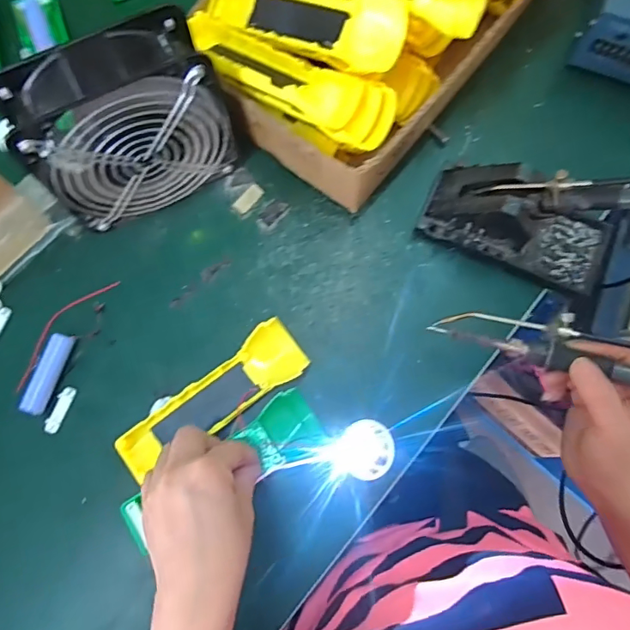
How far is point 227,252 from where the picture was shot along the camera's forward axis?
0.454 m

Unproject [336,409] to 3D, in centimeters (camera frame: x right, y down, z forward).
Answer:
(1.8, 8.0, 41.7)

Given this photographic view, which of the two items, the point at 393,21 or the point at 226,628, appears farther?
the point at 393,21

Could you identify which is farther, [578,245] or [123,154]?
[578,245]

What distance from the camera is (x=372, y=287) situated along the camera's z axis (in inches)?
17.59

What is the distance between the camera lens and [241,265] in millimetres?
452

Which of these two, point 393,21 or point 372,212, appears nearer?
point 393,21

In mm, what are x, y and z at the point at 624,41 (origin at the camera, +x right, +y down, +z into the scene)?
(285, -252, 457)

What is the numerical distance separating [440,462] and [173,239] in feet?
1.139

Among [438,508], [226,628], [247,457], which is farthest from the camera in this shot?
[438,508]

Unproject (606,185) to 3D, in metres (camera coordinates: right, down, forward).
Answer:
(0.209, -0.092, 0.355)

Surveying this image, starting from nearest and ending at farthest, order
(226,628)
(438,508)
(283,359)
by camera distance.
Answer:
(226,628), (283,359), (438,508)

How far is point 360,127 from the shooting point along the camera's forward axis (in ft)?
1.305

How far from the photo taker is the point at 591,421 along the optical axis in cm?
32.9

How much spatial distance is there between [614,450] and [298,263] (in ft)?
0.926

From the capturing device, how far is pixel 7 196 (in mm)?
450

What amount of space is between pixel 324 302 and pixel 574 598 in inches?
10.89

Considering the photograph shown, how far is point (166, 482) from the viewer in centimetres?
30.3

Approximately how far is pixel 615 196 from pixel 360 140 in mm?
192

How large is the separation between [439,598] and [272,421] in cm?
18.3

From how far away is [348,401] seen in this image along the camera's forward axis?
0.420 metres

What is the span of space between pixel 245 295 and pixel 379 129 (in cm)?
18.2

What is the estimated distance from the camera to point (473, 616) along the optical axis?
0.252 m
